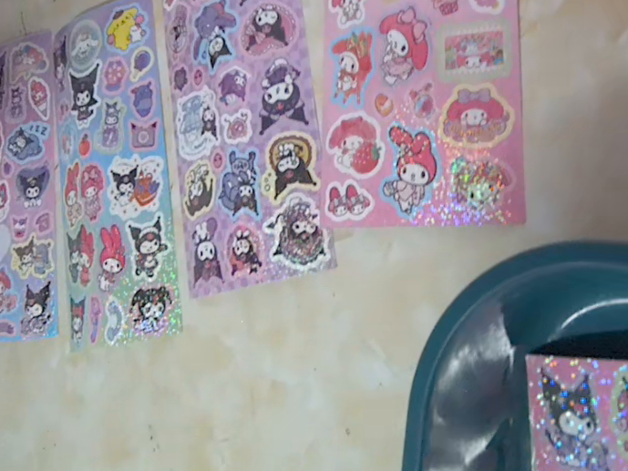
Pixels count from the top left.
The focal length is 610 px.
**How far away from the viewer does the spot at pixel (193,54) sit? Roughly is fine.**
31 cm

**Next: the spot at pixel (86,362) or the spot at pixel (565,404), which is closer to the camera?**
the spot at pixel (565,404)

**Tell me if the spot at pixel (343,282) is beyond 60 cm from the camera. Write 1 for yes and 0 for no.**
0

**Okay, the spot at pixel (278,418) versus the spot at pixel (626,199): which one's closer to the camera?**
the spot at pixel (626,199)

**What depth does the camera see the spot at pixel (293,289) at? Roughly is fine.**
27 cm

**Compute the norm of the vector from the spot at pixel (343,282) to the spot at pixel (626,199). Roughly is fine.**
12 cm

